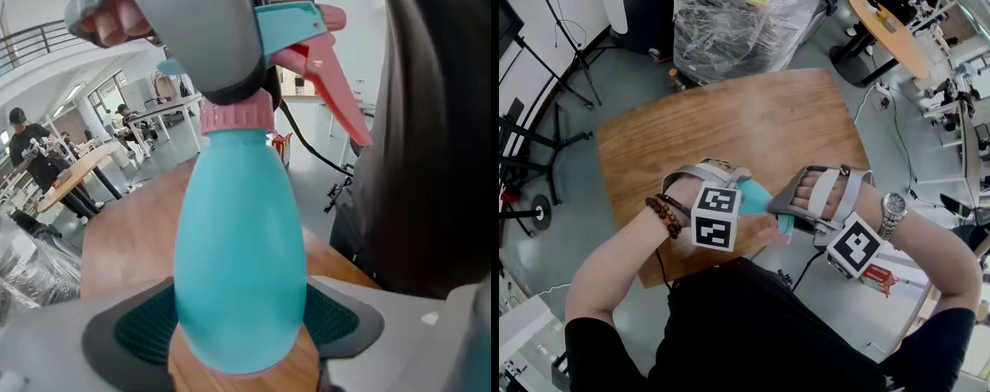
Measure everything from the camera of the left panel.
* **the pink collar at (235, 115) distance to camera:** 76 millimetres
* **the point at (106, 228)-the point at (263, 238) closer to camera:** The point at (263, 238)
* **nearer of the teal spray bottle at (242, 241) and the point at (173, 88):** The teal spray bottle at (242, 241)
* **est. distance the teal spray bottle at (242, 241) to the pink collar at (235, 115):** 64 millimetres
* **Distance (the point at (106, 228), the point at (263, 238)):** 595 millimetres
